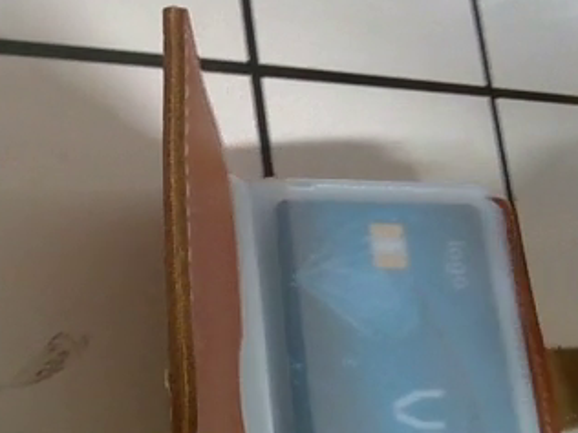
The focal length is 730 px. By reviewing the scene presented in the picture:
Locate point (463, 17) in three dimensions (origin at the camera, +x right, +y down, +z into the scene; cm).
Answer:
(5.9, -6.9, 26.0)

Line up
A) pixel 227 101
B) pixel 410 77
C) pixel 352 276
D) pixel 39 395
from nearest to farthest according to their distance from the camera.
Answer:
pixel 39 395
pixel 352 276
pixel 227 101
pixel 410 77

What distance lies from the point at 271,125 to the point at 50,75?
2.48 inches

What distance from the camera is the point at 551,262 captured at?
0.263 m

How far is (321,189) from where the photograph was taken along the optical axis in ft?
0.572

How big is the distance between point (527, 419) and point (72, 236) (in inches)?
4.40

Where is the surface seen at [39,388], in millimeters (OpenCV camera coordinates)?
(-52, 36, 147)

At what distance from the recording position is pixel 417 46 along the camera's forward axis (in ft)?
0.794

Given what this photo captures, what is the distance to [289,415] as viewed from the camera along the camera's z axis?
15.7cm

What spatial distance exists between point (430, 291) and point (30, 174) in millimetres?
96

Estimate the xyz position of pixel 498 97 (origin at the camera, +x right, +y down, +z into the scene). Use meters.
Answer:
(0.071, -0.041, 0.263)

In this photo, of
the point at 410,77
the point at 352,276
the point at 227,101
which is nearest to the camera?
the point at 352,276

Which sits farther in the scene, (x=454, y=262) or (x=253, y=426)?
(x=454, y=262)

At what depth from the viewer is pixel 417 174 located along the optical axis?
0.231 m

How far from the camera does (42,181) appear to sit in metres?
0.155

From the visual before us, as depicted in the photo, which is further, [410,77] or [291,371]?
[410,77]

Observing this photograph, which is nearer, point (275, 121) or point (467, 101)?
point (275, 121)

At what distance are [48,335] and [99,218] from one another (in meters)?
0.029

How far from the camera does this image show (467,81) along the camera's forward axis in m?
0.254

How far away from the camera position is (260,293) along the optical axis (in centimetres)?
16.3

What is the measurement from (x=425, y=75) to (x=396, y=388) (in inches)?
4.52

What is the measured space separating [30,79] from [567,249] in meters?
0.196

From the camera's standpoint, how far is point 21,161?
15.3 centimetres
